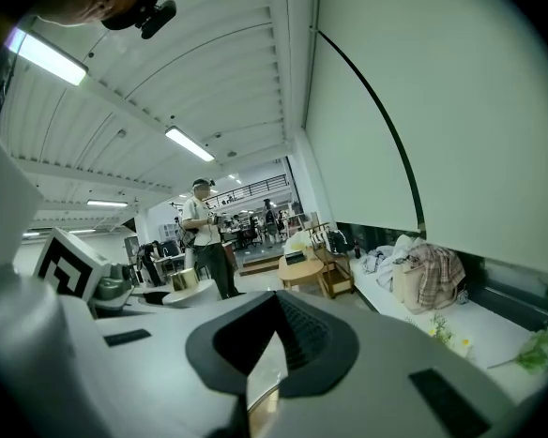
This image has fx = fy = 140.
Operator: Camera-wise, pixel (259, 274) or pixel (358, 186), which is closer?
Robot: Pretty sure it's pixel (358, 186).
Operator: Distance of pixel (354, 178) from the lens?
Robot: 4.2 ft or so.
Operator: From where this photo was taken, how far away is pixel (156, 190)?
Robot: Its depth is about 11.1 ft.
Operator: I need to know: is pixel (351, 112) nearer the camera than pixel (238, 189) is?
Robot: yep
Operator: Can you tell how far pixel (205, 294) is from the camera?
Robot: It's roughly 0.4 ft from the lens.
Operator: Pixel (205, 294) is how far from pixel (156, 190)?
Robot: It comes to 15.5 ft.
